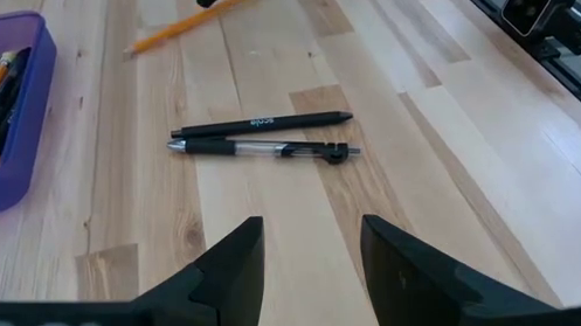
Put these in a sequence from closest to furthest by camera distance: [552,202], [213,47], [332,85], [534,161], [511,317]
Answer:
1. [511,317]
2. [552,202]
3. [534,161]
4. [332,85]
5. [213,47]

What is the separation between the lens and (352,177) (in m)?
0.277

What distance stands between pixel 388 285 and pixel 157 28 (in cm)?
39.8

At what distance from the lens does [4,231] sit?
0.825 feet

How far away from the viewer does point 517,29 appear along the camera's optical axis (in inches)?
14.54

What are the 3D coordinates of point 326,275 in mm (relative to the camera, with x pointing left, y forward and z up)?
(-22, 230, -68)

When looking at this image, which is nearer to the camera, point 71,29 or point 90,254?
point 90,254

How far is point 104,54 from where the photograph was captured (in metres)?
0.377

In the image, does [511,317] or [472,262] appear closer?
[511,317]

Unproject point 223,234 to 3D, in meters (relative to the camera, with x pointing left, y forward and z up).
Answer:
(0.044, 0.249, -0.047)

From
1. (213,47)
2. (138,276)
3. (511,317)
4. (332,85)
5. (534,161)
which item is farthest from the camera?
(213,47)

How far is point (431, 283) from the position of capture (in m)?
0.068

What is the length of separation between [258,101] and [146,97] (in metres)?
0.101

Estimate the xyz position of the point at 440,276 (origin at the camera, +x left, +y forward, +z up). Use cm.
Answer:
(-2.8, 7.0, -2.1)

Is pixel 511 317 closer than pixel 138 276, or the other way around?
pixel 511 317

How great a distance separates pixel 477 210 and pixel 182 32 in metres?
0.328

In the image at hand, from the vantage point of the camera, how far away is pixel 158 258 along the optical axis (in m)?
0.238

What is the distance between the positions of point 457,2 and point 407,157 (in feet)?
0.791

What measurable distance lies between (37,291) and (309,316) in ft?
0.543

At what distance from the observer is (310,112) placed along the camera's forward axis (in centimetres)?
31.9

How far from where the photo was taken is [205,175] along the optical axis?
0.279m

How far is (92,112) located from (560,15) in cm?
41.7

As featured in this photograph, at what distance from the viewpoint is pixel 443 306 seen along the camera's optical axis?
0.213 feet
